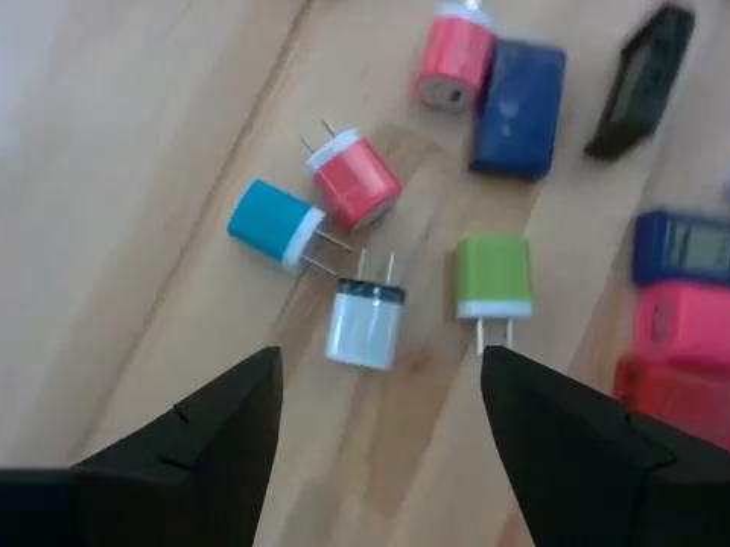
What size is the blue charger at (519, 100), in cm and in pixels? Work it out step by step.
Actual span: about 6.1 cm
Edge pixels: (508, 175), (528, 43)
Span in the image = sqrt((528 - 508)^2 + (175 - 43)^2) = 134 px
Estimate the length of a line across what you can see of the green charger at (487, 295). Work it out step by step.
Actual span: about 2.9 cm
Edge pixels: (457, 295), (531, 295)
Span in the image = 531 - 457 = 74 px
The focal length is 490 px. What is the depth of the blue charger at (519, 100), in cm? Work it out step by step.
Depth = focal length * actual span / span in the image = 490 * 6.1 / 134 = 22.3 cm
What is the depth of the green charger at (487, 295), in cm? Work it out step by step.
Depth = focal length * actual span / span in the image = 490 * 2.9 / 74 = 19.2 cm
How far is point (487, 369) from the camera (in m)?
0.10
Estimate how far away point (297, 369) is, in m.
0.22
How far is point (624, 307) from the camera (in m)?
0.23
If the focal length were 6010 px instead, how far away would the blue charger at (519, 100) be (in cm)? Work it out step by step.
Depth = focal length * actual span / span in the image = 6010 * 6.1 / 134 = 273.6 cm
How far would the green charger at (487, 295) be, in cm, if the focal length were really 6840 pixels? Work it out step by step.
Depth = focal length * actual span / span in the image = 6840 * 2.9 / 74 = 268.1 cm
